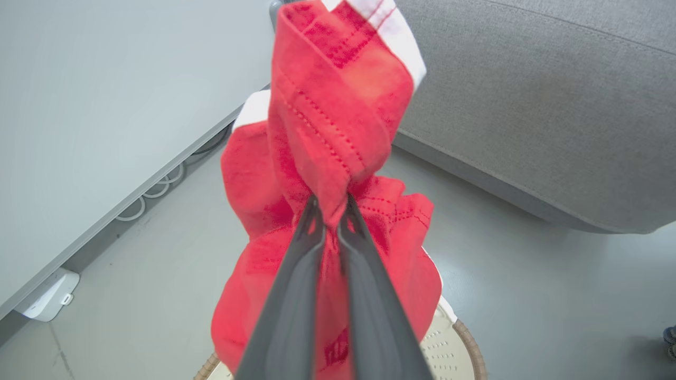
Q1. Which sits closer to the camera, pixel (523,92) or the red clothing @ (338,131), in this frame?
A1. The red clothing @ (338,131).

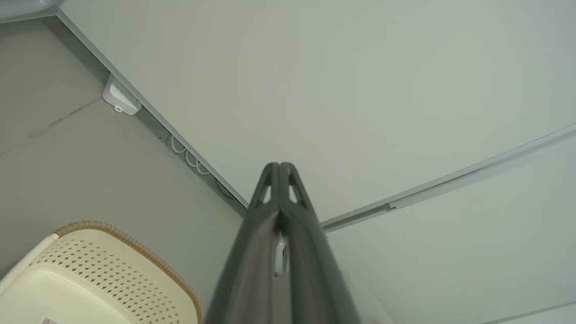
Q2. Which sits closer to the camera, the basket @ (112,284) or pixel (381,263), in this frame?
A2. The basket @ (112,284).

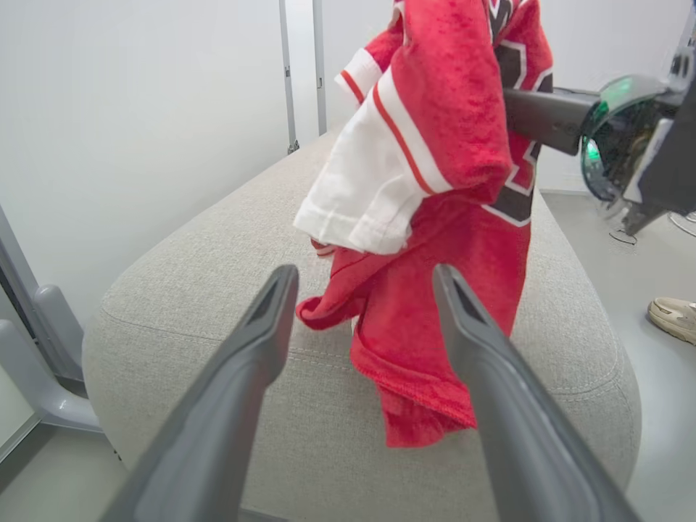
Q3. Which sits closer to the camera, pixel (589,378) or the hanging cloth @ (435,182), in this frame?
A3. The hanging cloth @ (435,182).

